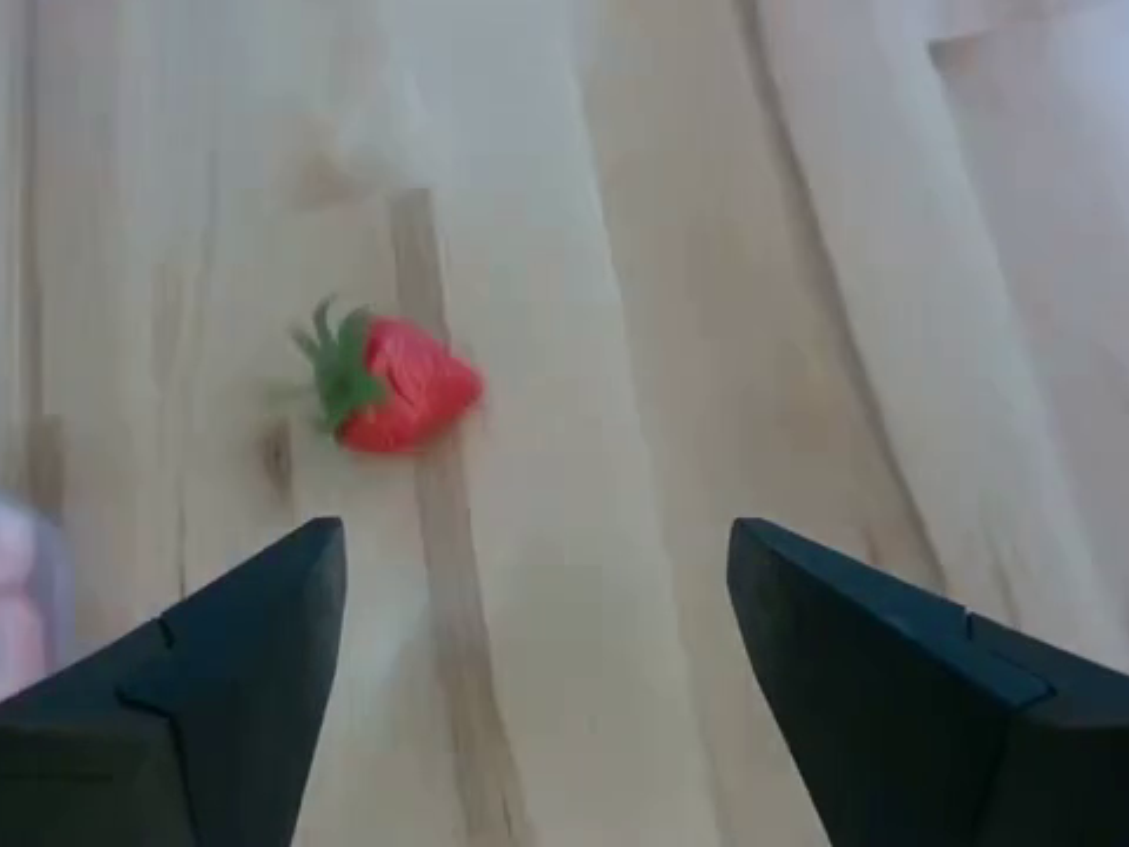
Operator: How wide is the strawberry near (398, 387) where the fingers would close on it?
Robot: The real-world width of the strawberry near (398, 387) is close to 3.1 centimetres.
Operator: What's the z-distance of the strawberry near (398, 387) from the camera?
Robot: The z-distance from the camera to the strawberry near (398, 387) is 16.9 centimetres.
